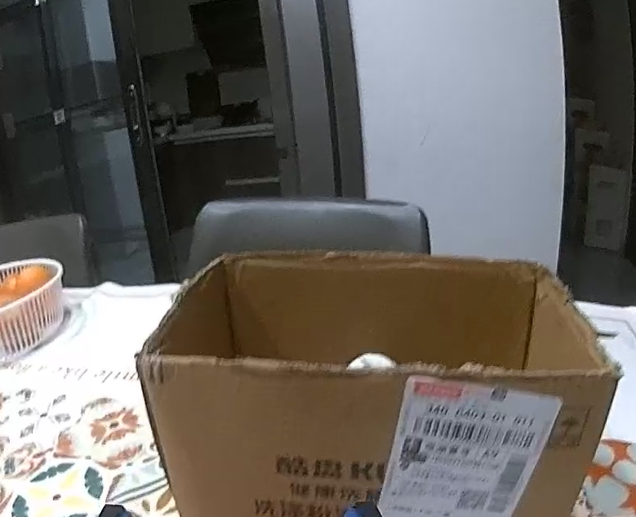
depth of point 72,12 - 153.4 cm
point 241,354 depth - 38.2 cm
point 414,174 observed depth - 142.8 cm
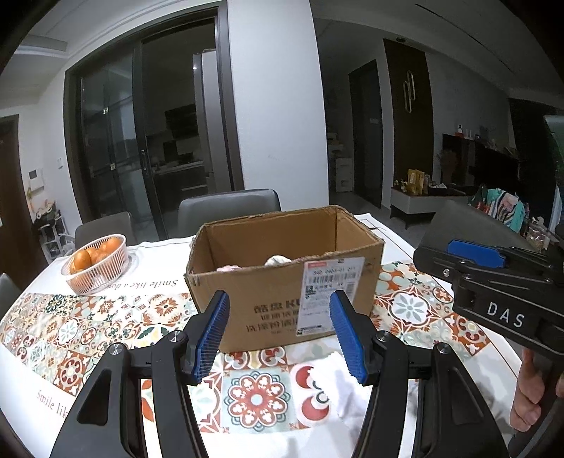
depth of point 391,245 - 51.4 cm
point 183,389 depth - 5.3 cm
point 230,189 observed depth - 152.1 cm
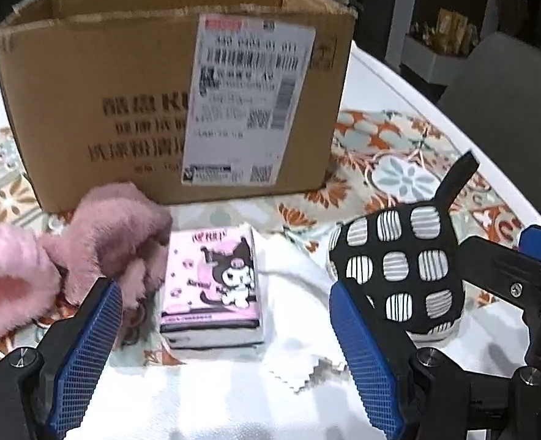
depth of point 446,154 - 39.3 cm
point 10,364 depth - 6.7 cm
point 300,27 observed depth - 20.9 cm
